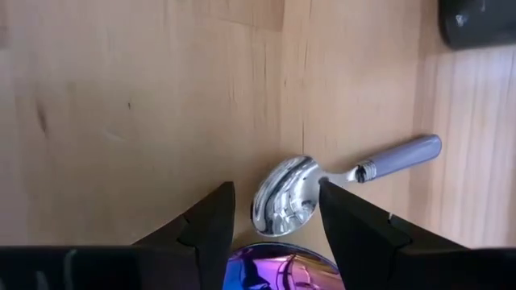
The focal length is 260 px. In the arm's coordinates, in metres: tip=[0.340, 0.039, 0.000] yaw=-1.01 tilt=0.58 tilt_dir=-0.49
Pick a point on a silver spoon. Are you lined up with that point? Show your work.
Silver spoon: pixel (284, 197)
Spot straight below the gripper: (275, 188)
Offset right in the image ≈ 0.004 m
Offset up in the image ≈ -0.005 m
Image right, in the arm's axes = (cos(yaw), sin(yaw)) = (cos(-1.01), sin(-1.01)) = (0.532, -0.847)
Image up, in the arm's axes = (-sin(yaw), cos(yaw)) = (0.847, 0.532)
Move = offset right × image right + offset up × image up = 0.004 × (0.532, -0.847) + (-0.005) × (0.847, 0.532) = (-0.002, -0.006) m
Goal = tip + move = (0.340, 0.039) + (-0.002, -0.006) = (0.338, 0.033) m
Length of the move = √((-0.002)² + (-0.006)²) = 0.006 m
Lined up (within 0.02 m)? 0.006 < 0.02, so yes
